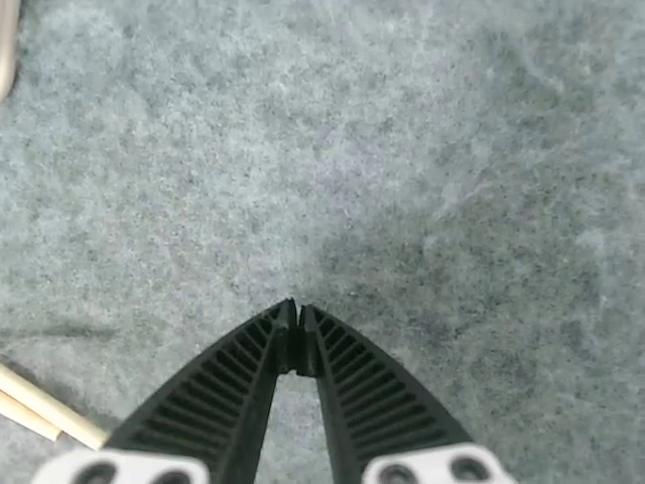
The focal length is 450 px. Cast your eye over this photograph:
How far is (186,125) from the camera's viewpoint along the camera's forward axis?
0.498ft

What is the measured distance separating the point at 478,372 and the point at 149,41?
0.496ft

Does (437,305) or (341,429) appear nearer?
(341,429)

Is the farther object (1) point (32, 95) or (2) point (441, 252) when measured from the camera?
(1) point (32, 95)

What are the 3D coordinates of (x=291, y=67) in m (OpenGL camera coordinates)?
(-0.013, 0.058, -0.149)

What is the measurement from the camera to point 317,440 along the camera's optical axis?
137 mm

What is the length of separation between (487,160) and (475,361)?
2.38 inches

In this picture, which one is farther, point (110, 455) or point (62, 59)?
point (62, 59)

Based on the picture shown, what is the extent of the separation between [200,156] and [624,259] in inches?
5.27

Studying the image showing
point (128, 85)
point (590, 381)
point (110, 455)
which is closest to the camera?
point (110, 455)

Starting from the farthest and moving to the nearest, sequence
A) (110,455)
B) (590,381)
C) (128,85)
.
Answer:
(128,85) → (590,381) → (110,455)

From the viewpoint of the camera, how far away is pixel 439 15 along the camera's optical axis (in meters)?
0.145

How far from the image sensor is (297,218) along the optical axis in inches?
5.71

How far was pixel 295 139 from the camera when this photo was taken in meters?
0.147

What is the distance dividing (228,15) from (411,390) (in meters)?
0.133

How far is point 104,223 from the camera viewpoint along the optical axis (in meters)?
0.152

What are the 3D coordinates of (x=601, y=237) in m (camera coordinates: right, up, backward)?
(0.078, 0.002, -0.133)

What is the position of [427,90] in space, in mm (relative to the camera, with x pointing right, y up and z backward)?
(30, 48, -143)

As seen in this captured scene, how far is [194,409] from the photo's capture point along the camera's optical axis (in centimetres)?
9.0

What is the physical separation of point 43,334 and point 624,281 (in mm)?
182

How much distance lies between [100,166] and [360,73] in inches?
3.63

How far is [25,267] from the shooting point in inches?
6.07

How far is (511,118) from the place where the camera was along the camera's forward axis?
0.139m
